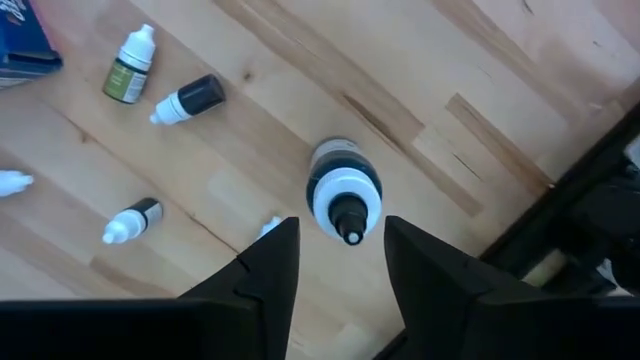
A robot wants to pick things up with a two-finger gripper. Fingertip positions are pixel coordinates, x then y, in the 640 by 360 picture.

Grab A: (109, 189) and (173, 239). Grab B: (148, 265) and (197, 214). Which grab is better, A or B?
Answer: A

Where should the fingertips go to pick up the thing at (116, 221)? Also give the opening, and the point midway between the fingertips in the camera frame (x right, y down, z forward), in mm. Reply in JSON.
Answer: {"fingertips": [[135, 192], [146, 238]], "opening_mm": 33, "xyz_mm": [-117, 25, 215]}

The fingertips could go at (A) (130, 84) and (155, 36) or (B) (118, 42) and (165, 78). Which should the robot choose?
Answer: B

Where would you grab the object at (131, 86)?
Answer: [[110, 48], [168, 80]]

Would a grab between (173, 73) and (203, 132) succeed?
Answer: Yes

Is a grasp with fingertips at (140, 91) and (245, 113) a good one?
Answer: No

